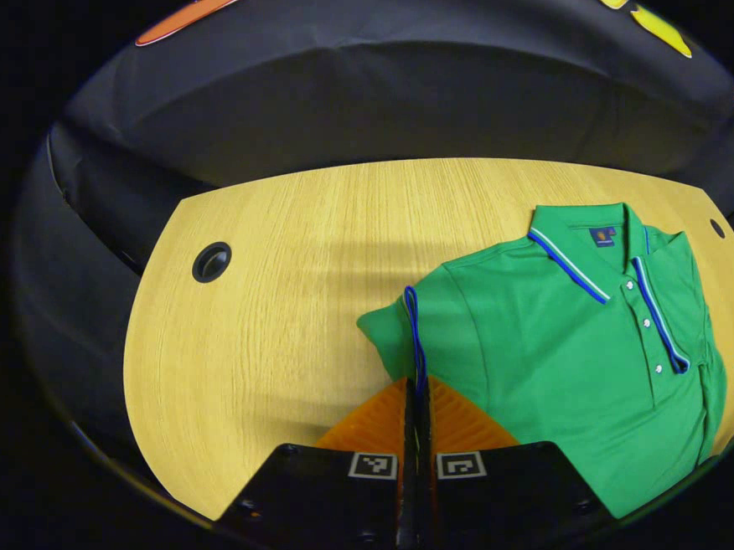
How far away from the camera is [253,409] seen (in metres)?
0.174

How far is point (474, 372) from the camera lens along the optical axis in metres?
0.163

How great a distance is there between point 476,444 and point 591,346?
0.150m

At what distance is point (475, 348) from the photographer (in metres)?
0.173

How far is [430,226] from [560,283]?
0.132m

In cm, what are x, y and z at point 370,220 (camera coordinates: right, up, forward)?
(0.3, 6.0, 25.6)

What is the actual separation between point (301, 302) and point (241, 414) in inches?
4.77

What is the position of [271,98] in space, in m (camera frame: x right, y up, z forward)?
(-0.118, 0.211, 0.218)

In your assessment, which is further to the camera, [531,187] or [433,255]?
[531,187]

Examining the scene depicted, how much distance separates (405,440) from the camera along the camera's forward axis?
0.084 meters

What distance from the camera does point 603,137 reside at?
0.209 m

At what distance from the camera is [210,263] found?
265mm

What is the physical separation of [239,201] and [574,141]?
1.487 ft

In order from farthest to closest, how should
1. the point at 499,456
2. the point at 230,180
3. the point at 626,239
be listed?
the point at 230,180
the point at 626,239
the point at 499,456

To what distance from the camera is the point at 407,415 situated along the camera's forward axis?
10.3cm

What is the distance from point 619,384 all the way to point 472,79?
0.349 m

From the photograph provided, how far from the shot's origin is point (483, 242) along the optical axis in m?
0.223

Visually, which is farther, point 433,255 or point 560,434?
point 433,255

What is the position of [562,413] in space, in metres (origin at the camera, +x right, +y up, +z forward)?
(0.128, -0.112, 0.125)

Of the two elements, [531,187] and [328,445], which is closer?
[328,445]

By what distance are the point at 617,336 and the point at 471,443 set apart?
178 mm

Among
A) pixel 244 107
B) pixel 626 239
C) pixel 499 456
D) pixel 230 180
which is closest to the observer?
pixel 499 456

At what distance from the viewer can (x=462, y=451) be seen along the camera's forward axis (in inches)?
2.79
